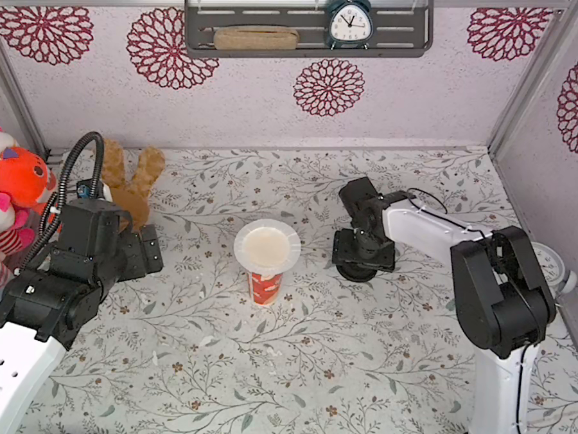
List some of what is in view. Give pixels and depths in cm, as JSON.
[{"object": "red white paper cup", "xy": [265, 290], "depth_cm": 89.9}, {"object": "teal alarm clock", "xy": [349, 22], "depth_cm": 91.4}, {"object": "pink white pig plush", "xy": [6, 223], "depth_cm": 88.9}, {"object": "orange red plush toy", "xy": [16, 170], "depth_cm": 88.8}]
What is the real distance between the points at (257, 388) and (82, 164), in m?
0.705
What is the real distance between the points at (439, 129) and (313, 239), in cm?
47.2
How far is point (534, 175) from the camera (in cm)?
115.0
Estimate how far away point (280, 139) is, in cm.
126.7
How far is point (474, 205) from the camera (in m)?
1.129
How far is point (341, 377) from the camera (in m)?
0.875
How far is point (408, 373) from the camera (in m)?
0.878
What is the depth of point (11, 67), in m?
1.073
